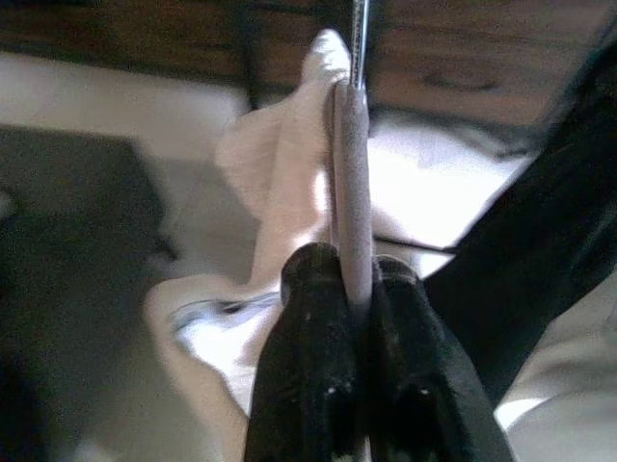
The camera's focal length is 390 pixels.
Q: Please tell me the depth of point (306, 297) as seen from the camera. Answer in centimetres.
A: approximately 6.7 centimetres
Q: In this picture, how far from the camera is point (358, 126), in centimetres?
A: approximately 7.8 centimetres
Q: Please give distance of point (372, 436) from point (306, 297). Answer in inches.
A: approximately 1.0 inches
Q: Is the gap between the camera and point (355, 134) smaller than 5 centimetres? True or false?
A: false
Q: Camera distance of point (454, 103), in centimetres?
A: approximately 86.1 centimetres
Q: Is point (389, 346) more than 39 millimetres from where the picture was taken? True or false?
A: true
